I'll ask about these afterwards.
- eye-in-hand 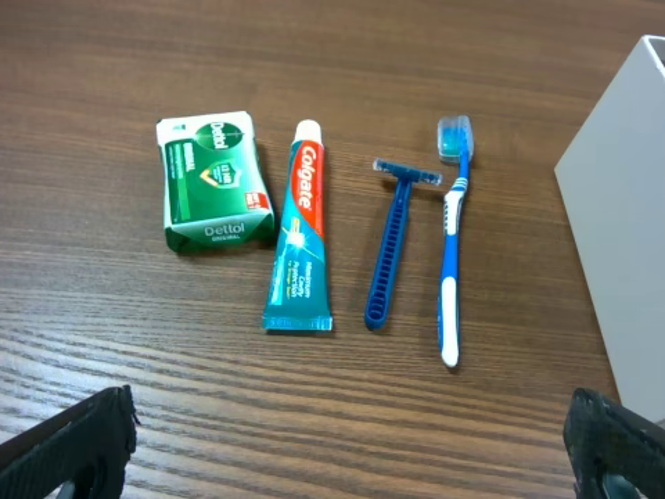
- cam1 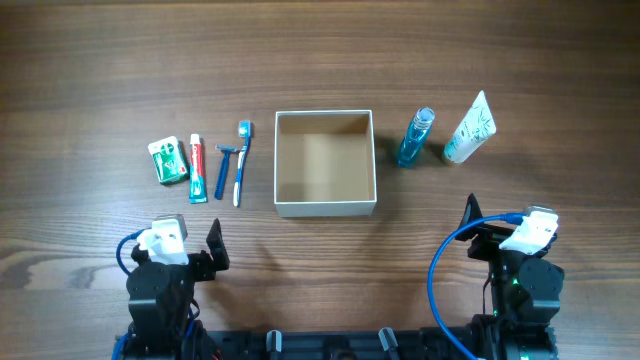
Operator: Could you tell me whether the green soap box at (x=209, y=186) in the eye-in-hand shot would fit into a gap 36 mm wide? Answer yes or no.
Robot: No
